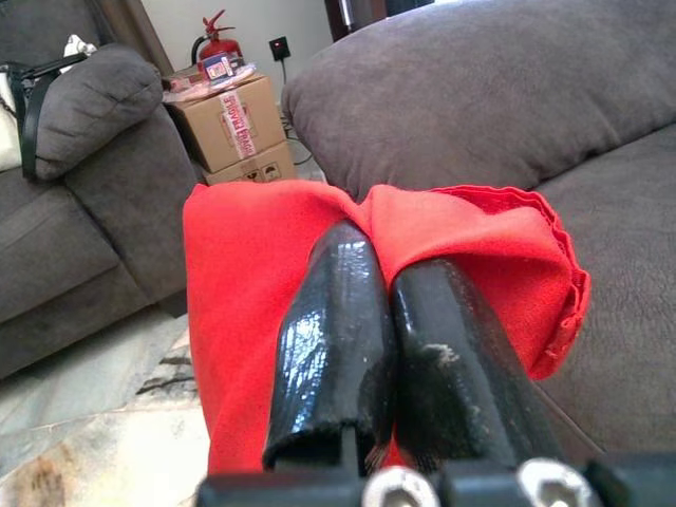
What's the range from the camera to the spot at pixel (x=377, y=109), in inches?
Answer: 13.9 inches
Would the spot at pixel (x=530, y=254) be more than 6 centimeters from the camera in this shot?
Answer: Yes
